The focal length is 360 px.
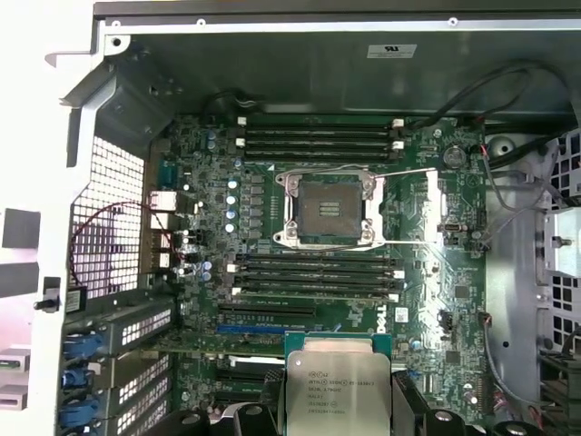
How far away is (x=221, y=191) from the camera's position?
1.115 ft

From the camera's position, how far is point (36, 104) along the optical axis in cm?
38.1

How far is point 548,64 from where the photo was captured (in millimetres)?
232

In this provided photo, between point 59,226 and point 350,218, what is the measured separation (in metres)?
0.224

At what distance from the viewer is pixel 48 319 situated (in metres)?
0.190

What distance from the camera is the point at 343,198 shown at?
1.078 ft

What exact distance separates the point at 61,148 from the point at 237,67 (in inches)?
5.05

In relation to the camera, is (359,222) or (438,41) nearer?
(438,41)

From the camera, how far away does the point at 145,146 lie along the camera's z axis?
1.005ft

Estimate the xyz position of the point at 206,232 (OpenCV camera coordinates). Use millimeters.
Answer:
(-79, 9, 338)

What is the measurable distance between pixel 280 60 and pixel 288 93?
52mm

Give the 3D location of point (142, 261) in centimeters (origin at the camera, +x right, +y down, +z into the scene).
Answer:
(-12.7, 3.4, 30.9)

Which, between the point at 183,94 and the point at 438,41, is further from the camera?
the point at 183,94

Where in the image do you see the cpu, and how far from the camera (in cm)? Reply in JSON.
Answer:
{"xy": [336, 384], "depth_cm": 13.8}

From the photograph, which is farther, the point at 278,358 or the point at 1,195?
the point at 1,195

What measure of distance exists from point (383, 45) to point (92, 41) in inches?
6.78

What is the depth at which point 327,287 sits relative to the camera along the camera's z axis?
1.068 feet

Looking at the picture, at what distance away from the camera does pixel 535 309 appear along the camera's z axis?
326mm
